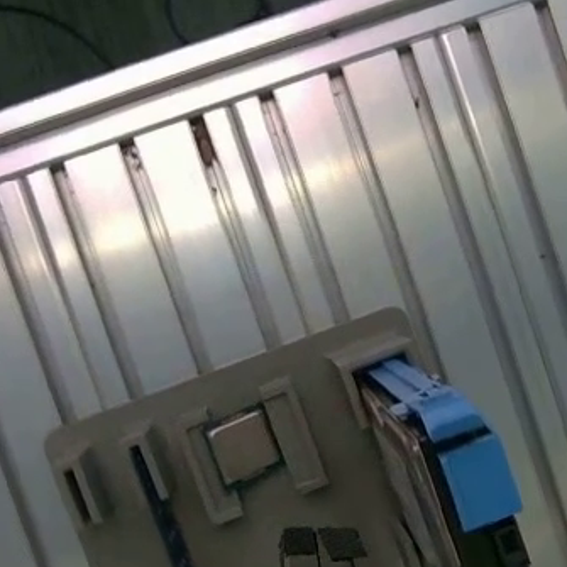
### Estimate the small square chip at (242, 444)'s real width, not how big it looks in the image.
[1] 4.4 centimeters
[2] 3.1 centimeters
2

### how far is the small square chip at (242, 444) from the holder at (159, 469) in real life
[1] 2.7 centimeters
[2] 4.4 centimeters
2

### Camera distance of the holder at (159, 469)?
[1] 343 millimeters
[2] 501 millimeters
1

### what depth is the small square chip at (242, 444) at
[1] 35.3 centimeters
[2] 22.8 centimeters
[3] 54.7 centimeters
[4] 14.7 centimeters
1

